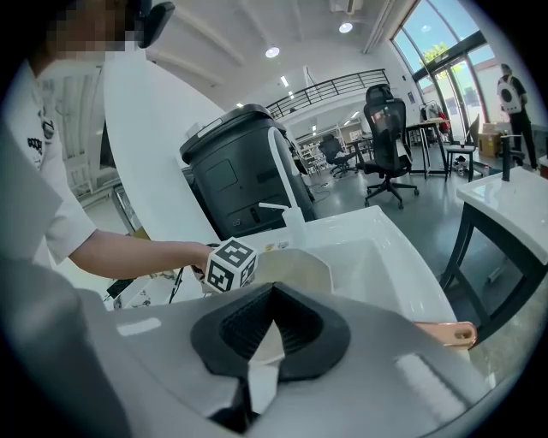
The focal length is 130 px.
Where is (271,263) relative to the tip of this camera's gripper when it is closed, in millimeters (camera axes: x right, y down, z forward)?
(-2, 84, 295)

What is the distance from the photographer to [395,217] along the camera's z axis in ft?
3.06

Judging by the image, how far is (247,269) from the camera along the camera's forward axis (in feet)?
0.67

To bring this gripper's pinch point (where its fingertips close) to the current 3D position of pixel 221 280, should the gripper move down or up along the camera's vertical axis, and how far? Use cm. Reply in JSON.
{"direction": "down", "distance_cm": 4.7}

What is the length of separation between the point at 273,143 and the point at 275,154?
0.03 metres

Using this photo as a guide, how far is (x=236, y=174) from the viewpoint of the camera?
0.57 m

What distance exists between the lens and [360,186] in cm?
186.9

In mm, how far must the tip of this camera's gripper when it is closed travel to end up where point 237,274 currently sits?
98

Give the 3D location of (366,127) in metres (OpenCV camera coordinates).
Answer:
(3.716, -3.799, 3.923)

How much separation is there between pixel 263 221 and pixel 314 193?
6.911 feet

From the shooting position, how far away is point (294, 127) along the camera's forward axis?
4572mm

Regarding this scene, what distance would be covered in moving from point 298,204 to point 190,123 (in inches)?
90.91

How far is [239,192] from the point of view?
0.60 metres

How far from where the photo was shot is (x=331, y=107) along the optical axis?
3.82 meters

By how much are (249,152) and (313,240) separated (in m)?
0.46

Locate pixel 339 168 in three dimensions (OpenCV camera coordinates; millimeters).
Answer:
(1681, -1355, 3015)

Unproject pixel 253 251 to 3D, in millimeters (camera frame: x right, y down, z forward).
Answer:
(-40, 57, 233)

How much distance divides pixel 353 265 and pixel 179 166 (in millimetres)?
796

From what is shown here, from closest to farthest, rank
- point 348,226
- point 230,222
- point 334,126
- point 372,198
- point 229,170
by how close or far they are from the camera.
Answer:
point 348,226
point 229,170
point 230,222
point 372,198
point 334,126

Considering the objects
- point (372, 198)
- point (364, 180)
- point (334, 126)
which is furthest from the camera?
point (334, 126)

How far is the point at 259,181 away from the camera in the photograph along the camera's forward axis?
1.907ft

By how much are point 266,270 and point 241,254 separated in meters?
0.22

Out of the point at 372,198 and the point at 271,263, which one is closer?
the point at 271,263

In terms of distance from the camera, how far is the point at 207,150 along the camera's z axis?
1.750 feet

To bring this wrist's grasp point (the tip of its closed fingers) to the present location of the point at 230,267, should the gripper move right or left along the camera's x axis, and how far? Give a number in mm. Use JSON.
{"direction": "left", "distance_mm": 61}

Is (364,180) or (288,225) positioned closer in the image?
(288,225)

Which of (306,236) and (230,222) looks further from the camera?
(230,222)
